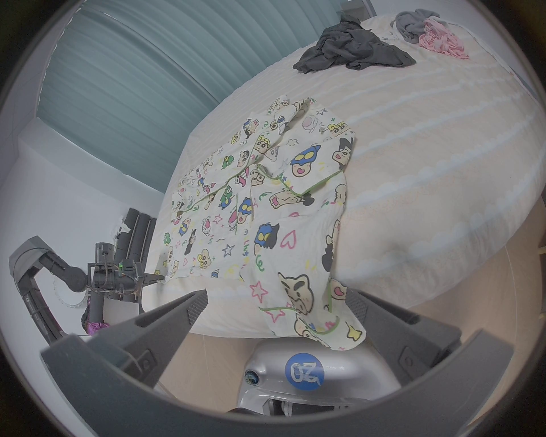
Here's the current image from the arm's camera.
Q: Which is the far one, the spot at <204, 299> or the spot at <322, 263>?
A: spot at <322, 263>
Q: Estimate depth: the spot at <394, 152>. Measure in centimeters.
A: 15.4
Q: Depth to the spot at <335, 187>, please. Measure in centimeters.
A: 17.8
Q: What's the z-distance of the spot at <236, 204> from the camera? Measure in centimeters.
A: 28.4
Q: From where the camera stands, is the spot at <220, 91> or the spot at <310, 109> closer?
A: spot at <310, 109>
